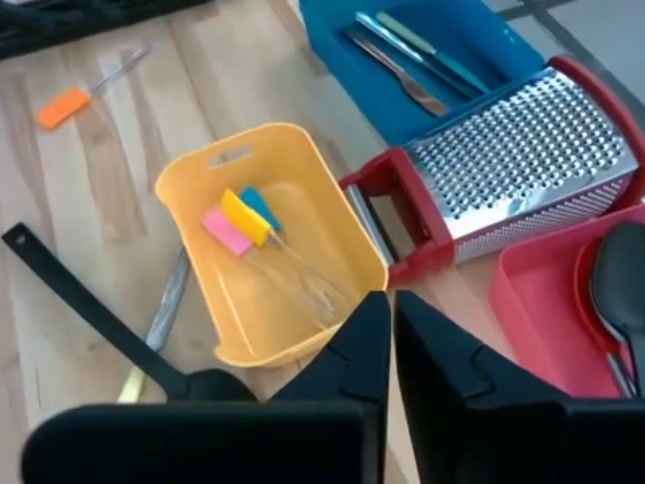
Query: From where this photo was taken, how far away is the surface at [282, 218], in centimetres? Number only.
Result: 45.1
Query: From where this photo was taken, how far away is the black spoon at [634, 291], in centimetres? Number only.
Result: 35.6
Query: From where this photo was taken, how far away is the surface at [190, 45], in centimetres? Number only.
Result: 58.2
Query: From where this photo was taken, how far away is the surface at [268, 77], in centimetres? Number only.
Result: 54.9
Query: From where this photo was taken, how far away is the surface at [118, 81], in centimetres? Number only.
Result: 55.9
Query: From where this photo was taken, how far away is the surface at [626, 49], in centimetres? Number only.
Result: 169.1
